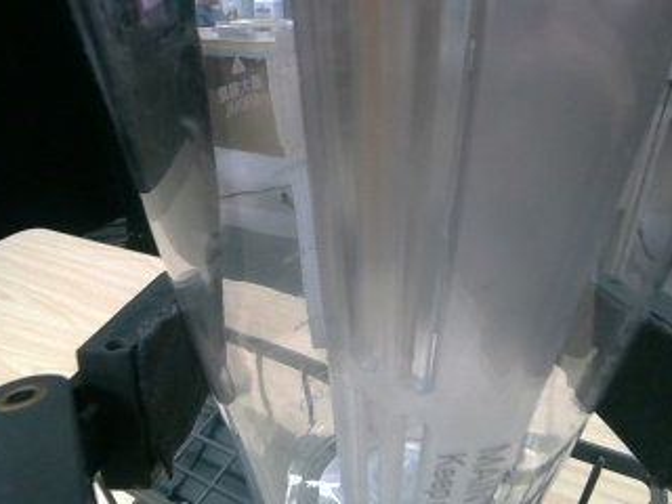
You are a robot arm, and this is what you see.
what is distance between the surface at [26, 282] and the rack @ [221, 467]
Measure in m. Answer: 0.342
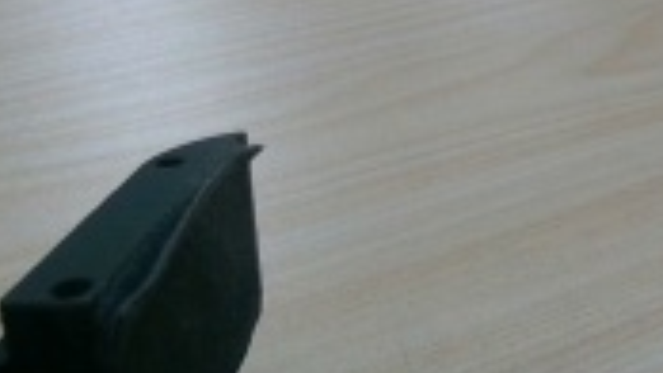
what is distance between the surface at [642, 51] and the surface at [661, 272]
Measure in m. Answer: 0.109
